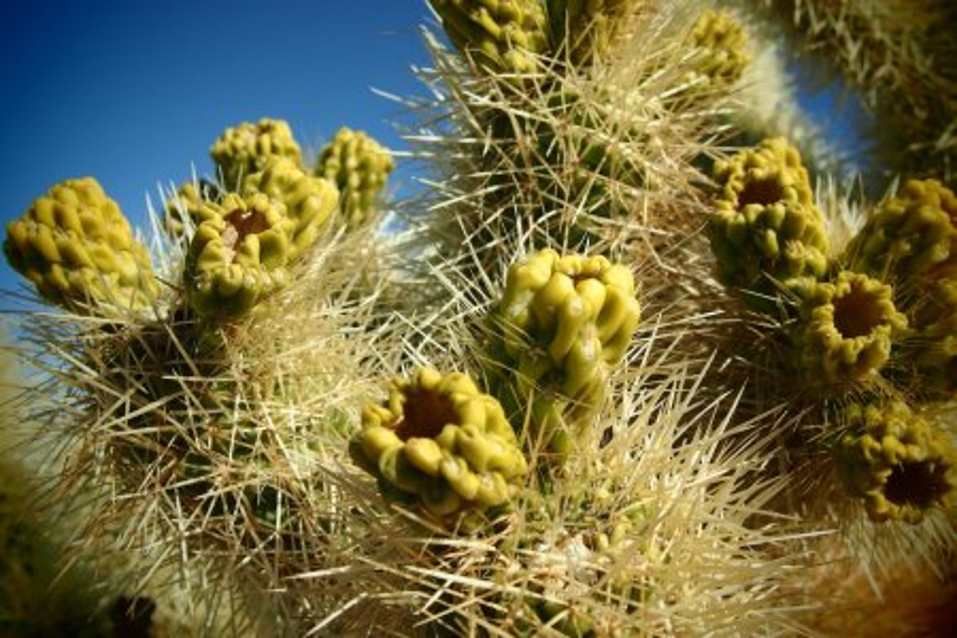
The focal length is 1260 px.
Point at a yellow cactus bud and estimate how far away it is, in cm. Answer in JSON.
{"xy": [441, 443], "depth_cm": 21.1}
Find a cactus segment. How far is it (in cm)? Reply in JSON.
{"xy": [566, 332], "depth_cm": 22.6}
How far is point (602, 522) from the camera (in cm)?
23.5
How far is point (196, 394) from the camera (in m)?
0.28
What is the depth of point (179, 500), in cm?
28.1
